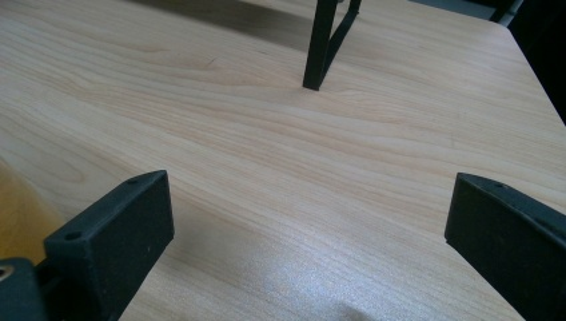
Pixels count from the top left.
Along the camera's viewing axis, the spot at pixel x=469, y=76 is 0.233 meters out.
The distance between the lens and the spot at pixel x=479, y=56 is 0.264 meters.
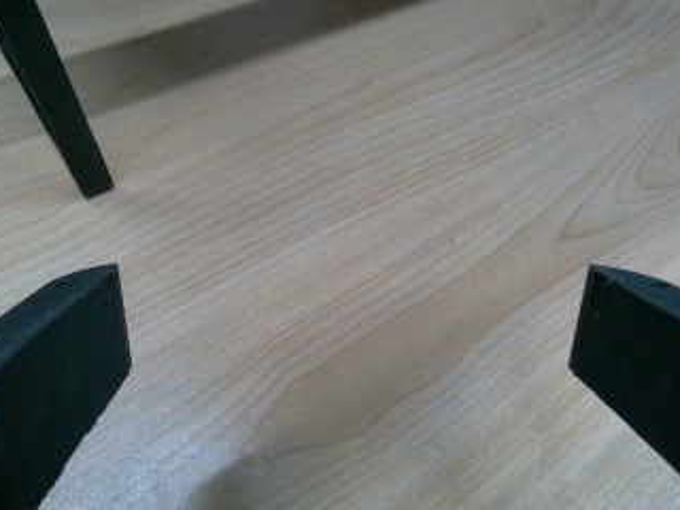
Along the camera's viewing axis, the spot at pixel x=668, y=268 is 0.140 meters out.
The distance between the lens and the spot at pixel x=613, y=470 is 0.102 meters.
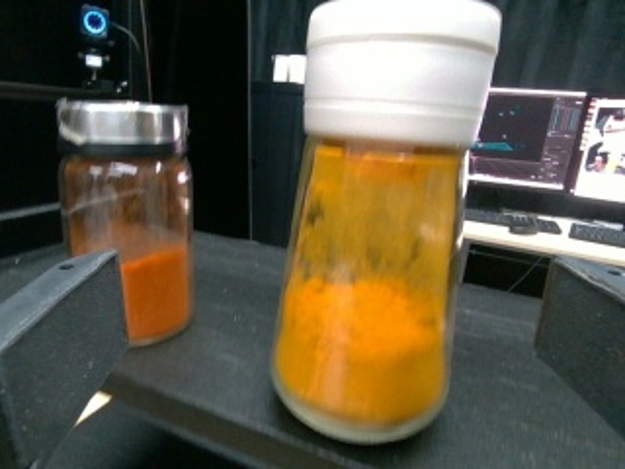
Along the camera's viewing axis, the spot at pixel x=512, y=337 is 0.226 meters out.
The distance between the lens and the spot at pixel x=344, y=397 is 0.129 meters.
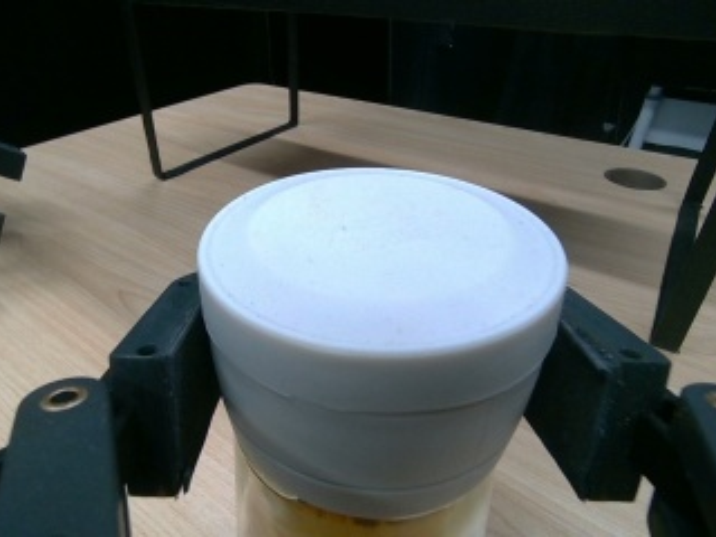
Along the camera's viewing axis, the spot at pixel x=307, y=412 is 0.063 meters out.
The distance between the lens and the spot at pixel x=441, y=309 is 0.063 meters.
